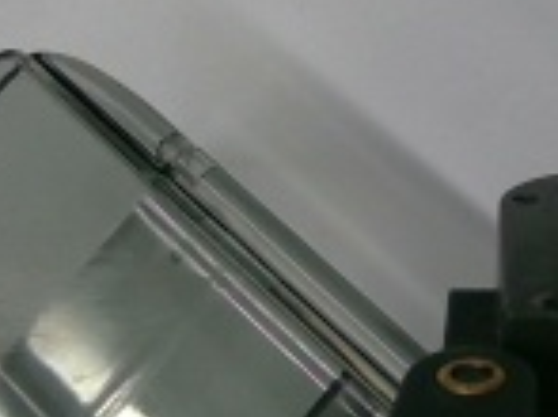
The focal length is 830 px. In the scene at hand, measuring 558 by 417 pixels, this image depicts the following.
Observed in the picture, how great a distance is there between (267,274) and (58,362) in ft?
0.136

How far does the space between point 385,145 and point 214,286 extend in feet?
0.135

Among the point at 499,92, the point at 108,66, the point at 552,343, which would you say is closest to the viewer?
the point at 552,343

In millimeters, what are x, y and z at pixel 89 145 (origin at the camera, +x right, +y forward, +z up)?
(-36, 178, 13)

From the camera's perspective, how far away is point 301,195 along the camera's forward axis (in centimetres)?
16.0

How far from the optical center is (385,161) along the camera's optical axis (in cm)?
15.5

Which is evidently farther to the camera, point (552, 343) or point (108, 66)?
point (108, 66)

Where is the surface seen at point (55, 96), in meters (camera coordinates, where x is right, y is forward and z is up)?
(-0.044, 0.183, 0.023)

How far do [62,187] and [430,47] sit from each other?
0.078 meters

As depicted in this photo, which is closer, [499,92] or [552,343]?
[552,343]

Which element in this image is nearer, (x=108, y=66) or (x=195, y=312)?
(x=195, y=312)

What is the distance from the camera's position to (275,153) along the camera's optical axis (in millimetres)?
164

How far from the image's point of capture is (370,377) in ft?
0.471

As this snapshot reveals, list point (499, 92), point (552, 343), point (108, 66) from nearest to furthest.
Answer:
point (552, 343) → point (499, 92) → point (108, 66)

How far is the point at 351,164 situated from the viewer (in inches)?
6.21

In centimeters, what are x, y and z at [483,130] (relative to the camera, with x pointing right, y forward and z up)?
(3.8, 14.9, 1.4)

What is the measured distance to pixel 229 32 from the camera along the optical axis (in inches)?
6.90

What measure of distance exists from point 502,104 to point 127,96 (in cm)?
7.7

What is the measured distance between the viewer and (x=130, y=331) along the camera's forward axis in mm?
163

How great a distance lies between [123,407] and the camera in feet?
0.517

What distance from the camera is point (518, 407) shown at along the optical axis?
6.5cm

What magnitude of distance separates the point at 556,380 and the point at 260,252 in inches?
3.53
